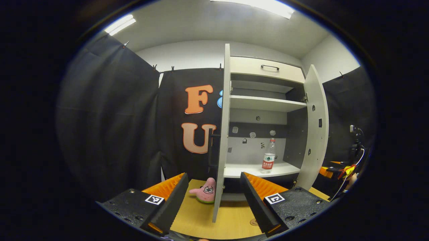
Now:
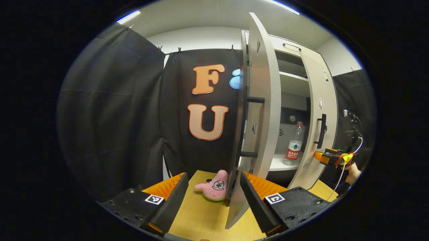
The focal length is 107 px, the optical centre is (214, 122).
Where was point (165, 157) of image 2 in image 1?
[163, 168]
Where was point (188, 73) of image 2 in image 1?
[181, 93]
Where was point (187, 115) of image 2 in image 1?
[181, 132]
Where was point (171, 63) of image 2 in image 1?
[165, 82]
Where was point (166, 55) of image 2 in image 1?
[160, 73]
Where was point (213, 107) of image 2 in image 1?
[203, 126]
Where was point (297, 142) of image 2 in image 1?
[270, 155]
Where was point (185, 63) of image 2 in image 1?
[178, 83]
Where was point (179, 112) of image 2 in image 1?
[173, 129]
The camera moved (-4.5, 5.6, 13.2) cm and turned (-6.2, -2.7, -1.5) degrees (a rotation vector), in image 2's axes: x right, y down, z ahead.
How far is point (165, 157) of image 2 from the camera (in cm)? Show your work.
In image 1: (163, 168)
Lens distortion: too large to triangulate
Depth by eye ≈ 84.6 cm
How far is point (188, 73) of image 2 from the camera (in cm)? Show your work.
In image 1: (181, 93)
Lens distortion: too large to triangulate
Depth by eye ≈ 85.4 cm
